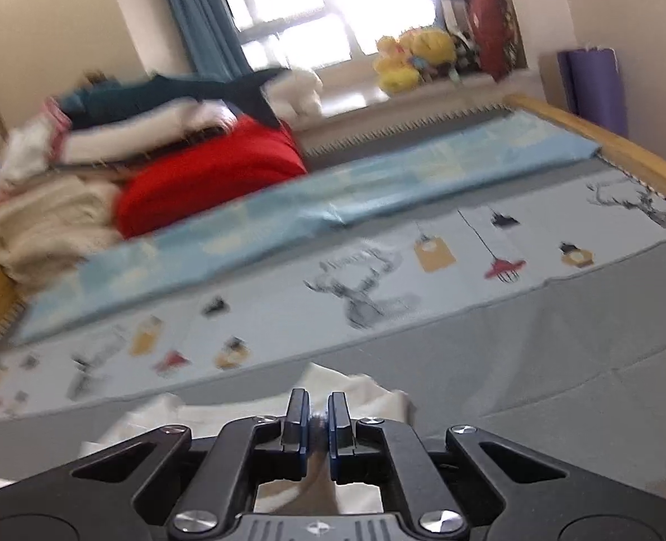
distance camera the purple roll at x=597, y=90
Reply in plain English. The purple roll at x=597, y=90 lies at roughly 44.2 inches from the camera.
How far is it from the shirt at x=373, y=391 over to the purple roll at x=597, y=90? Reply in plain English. The direct distance between the shirt at x=373, y=391 and the purple roll at x=597, y=90 works out to 51.8 inches.
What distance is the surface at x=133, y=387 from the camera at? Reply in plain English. The estimated depth of the surface at x=133, y=387 from the camera is 26.8 inches.
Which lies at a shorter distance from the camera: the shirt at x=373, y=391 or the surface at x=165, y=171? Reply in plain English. Of the two, the shirt at x=373, y=391 and the surface at x=165, y=171, the one nearest the camera is the shirt at x=373, y=391.
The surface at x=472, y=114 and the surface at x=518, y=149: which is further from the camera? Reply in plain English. Depth comparison of the surface at x=472, y=114 and the surface at x=518, y=149: the farther is the surface at x=472, y=114.
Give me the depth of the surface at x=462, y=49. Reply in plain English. The surface at x=462, y=49 is at a depth of 57.1 inches.
